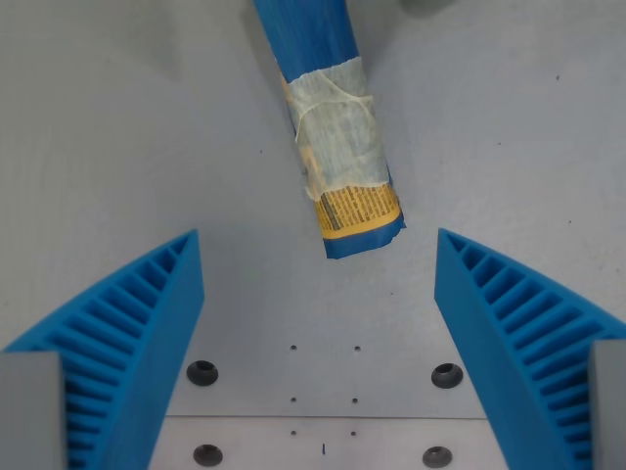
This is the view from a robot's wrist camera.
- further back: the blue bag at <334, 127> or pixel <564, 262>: Pixel <564, 262>
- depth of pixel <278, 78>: 0.274 meters
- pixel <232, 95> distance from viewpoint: 0.277 meters
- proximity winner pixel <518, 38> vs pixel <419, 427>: Pixel <518, 38>
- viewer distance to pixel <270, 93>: 0.277 meters
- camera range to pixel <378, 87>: 0.275 meters
